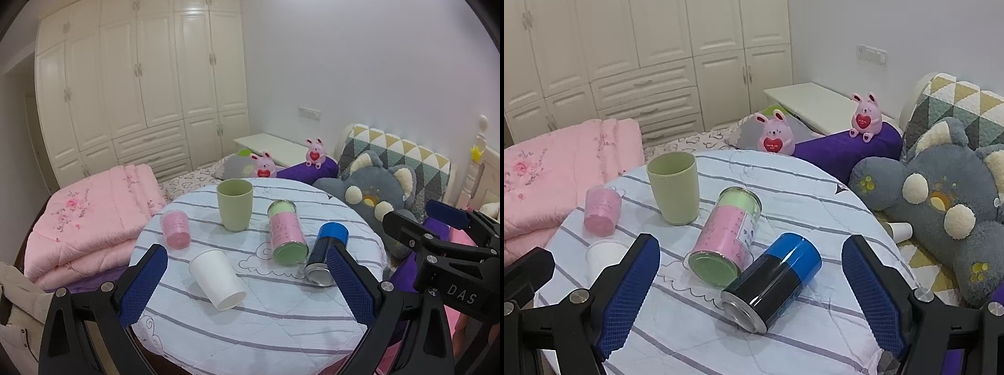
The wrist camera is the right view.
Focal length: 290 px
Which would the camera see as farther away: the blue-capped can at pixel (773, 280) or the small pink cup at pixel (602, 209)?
The small pink cup.

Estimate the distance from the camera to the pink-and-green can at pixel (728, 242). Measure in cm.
About 32.5 centimeters.

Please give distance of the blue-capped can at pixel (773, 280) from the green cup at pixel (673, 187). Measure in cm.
About 20.7 centimeters.

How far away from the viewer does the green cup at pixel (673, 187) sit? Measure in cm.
About 40.6 centimeters.

